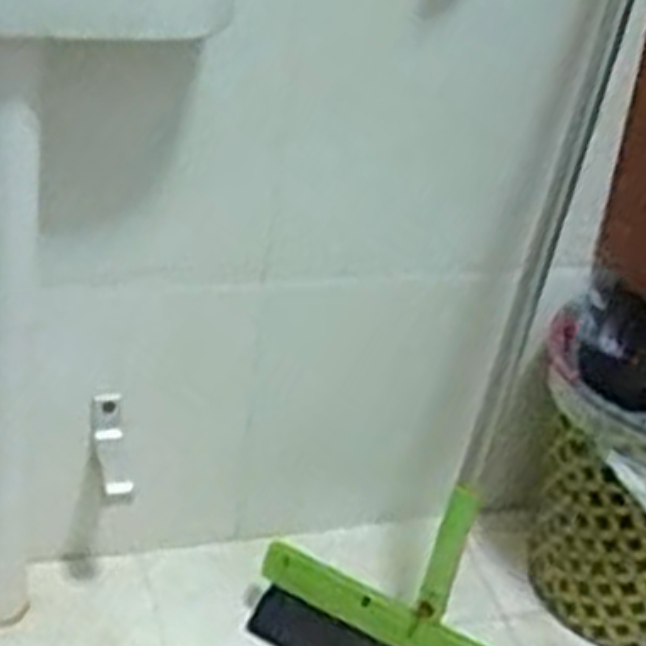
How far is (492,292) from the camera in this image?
3.897 feet

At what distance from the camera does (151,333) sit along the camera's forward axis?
1.140m

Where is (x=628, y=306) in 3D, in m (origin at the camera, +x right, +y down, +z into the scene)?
(0.262, -0.015, 1.177)

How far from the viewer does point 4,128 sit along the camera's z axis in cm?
93.6

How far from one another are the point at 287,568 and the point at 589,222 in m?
0.390

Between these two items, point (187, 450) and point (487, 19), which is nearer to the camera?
point (487, 19)

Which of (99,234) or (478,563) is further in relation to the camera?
(478,563)

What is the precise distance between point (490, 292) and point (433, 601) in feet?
0.868

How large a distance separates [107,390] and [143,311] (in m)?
0.073

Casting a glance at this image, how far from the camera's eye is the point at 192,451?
120.6cm

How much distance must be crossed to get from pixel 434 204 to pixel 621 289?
0.581ft

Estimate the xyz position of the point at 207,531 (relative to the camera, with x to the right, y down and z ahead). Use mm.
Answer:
(-103, 184, 1226)

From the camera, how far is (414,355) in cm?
123.9

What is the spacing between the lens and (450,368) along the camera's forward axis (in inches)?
48.47

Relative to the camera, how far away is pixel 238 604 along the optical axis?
3.913 ft

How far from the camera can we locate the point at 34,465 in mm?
1121

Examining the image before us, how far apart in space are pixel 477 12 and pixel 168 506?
50.2 centimetres

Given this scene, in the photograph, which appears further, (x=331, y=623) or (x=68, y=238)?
(x=331, y=623)

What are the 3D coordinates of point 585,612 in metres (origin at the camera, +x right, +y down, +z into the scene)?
(0.227, 0.249, 1.207)

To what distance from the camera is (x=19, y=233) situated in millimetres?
995

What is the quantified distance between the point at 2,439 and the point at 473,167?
1.466ft
